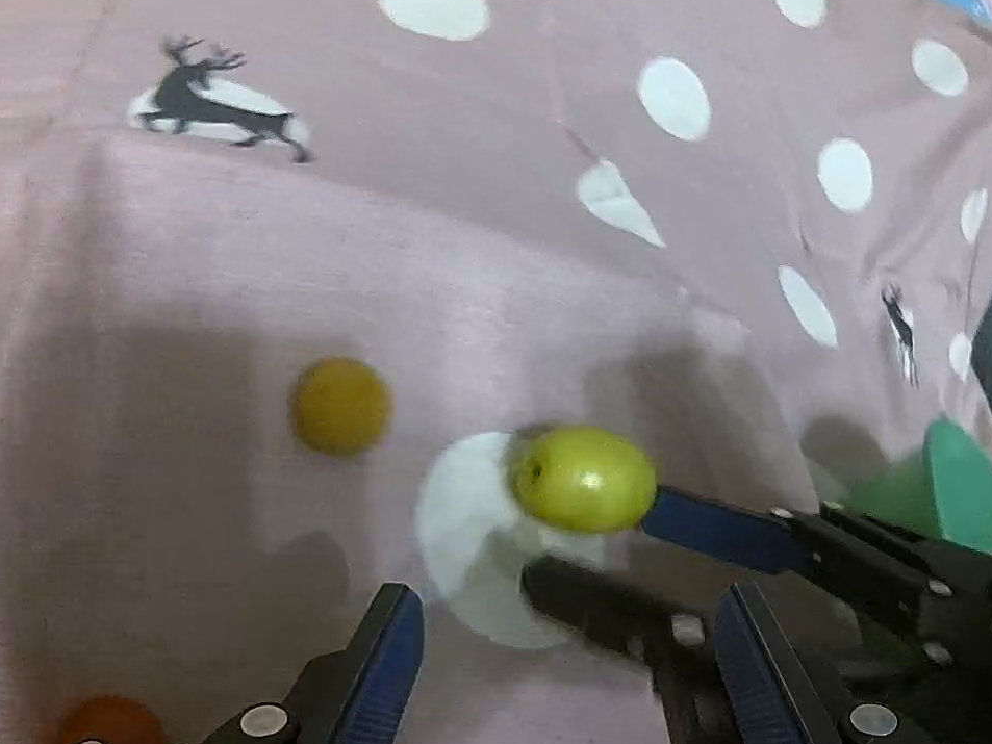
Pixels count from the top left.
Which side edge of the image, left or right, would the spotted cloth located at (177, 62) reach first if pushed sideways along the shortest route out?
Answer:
left
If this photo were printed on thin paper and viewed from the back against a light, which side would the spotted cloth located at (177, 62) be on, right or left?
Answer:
right
